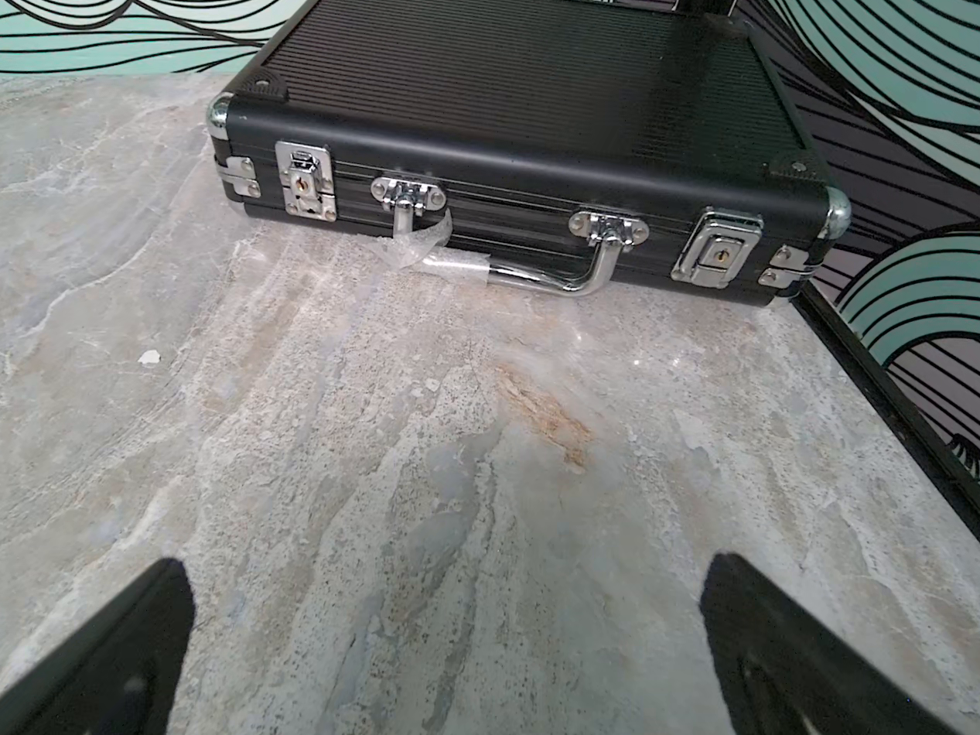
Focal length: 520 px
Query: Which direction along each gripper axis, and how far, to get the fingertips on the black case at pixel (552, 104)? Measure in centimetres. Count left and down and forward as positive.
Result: (-6.2, -4.7, +22.0)
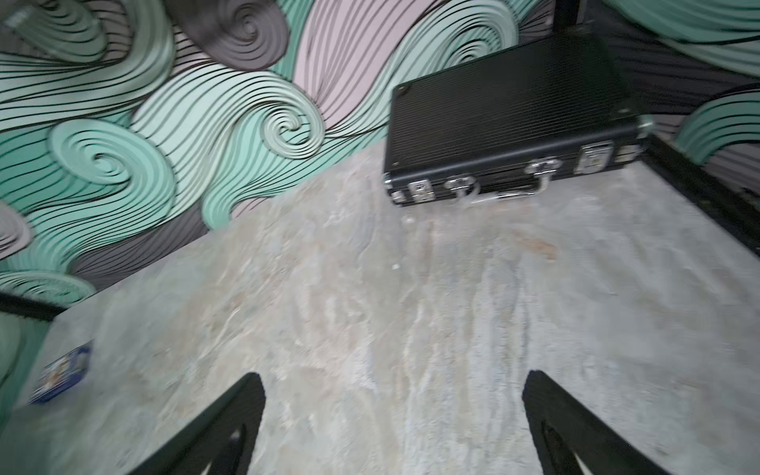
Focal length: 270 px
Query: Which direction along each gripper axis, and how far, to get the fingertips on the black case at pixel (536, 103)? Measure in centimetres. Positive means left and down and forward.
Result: (-18.5, -7.8, +30.1)
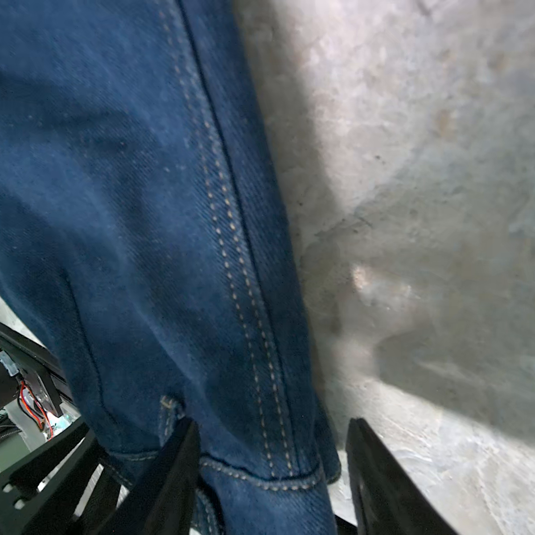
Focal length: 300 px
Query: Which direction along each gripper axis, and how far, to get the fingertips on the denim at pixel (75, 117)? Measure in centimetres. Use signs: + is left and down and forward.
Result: (+5.9, -8.5, +4.0)
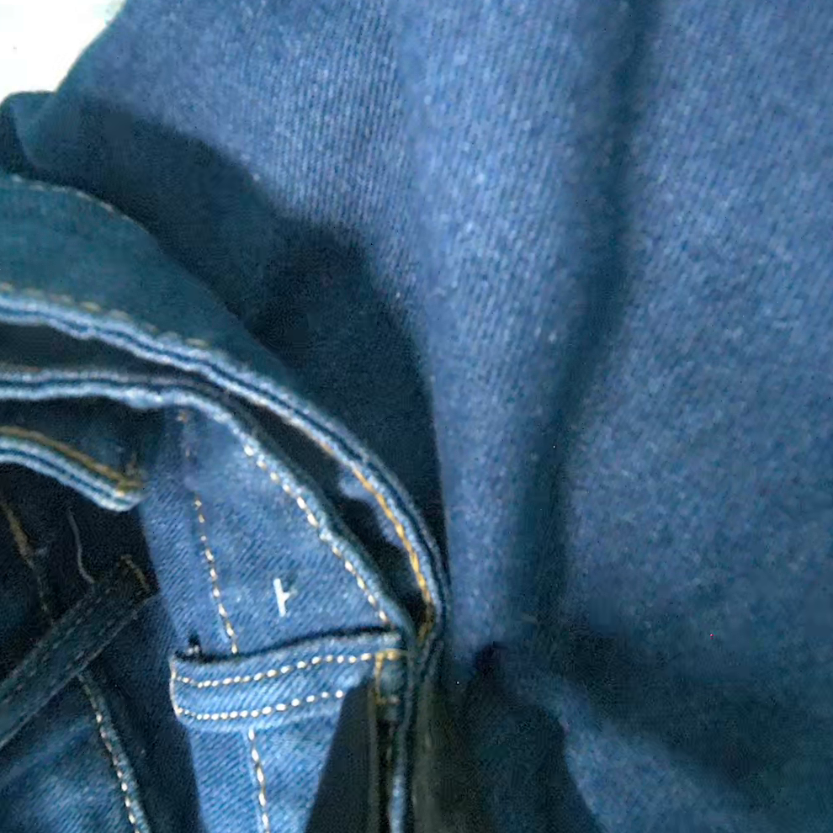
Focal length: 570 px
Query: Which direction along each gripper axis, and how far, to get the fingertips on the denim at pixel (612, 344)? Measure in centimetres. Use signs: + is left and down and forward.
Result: (-3.2, -5.9, +1.1)
